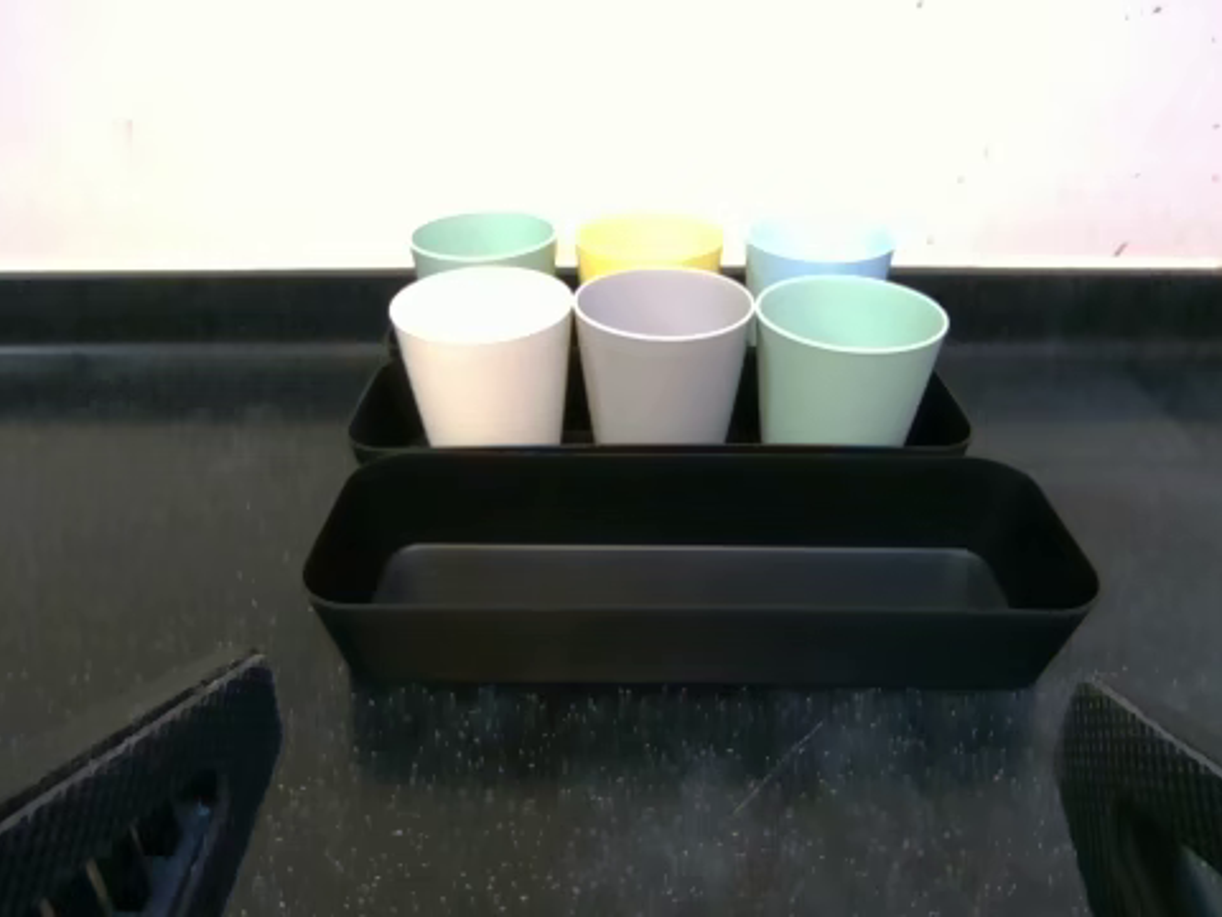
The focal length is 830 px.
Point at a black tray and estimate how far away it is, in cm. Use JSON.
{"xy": [859, 569], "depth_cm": 34.1}
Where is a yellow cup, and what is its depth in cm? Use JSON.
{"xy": [604, 243], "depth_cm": 46.4}
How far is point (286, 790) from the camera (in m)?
0.26
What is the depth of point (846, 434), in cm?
34.5
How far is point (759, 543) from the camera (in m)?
0.35
